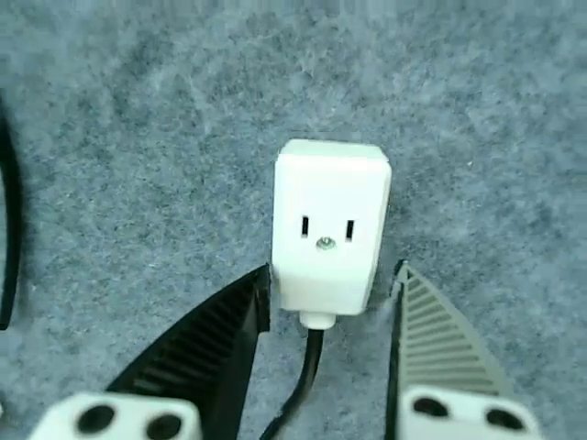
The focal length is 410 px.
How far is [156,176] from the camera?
4.99 inches

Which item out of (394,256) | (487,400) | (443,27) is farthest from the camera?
(394,256)

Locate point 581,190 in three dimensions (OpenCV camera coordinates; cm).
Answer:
(8.6, -0.9, 12.4)

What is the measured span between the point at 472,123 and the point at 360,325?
78mm

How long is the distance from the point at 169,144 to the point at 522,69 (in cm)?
9.9

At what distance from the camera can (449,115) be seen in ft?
0.38

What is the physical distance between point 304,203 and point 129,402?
58 mm

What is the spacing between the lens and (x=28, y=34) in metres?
0.11

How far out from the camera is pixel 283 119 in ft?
0.39

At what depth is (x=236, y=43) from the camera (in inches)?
4.29

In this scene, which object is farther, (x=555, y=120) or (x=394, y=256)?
(x=394, y=256)

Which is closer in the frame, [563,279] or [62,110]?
[62,110]

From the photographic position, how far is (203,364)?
0.297 feet

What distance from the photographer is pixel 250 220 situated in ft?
0.44

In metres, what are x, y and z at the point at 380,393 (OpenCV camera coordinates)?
(0.035, 0.069, 0.166)

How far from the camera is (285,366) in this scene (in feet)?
0.53

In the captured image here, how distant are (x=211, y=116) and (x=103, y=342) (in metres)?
0.10

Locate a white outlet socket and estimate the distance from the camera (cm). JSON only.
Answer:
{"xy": [330, 211], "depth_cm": 10.6}
